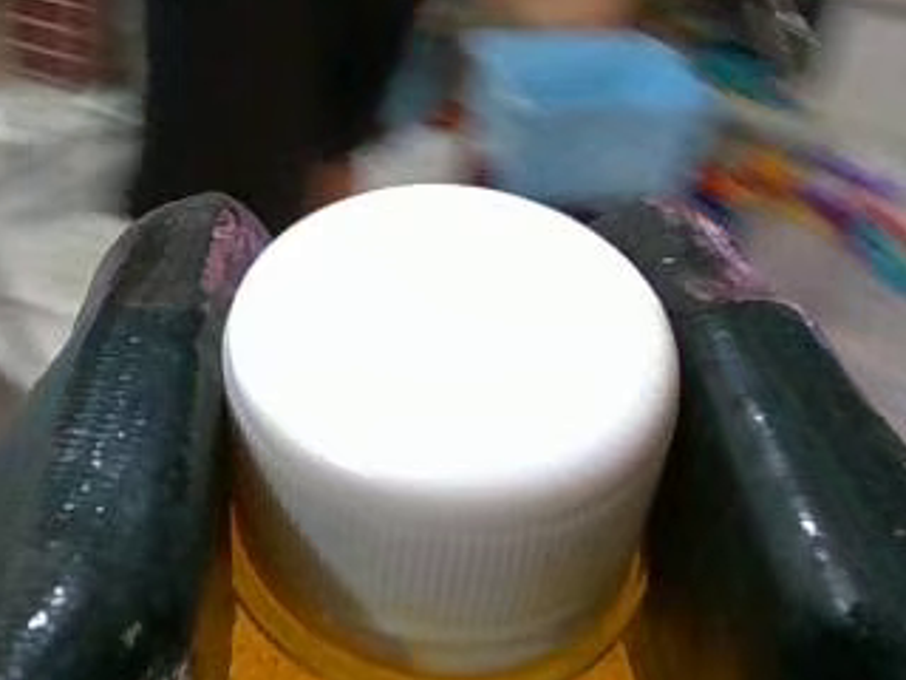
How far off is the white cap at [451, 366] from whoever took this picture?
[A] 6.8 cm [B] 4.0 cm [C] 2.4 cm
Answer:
[A]
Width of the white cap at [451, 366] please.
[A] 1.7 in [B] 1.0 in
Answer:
[B]
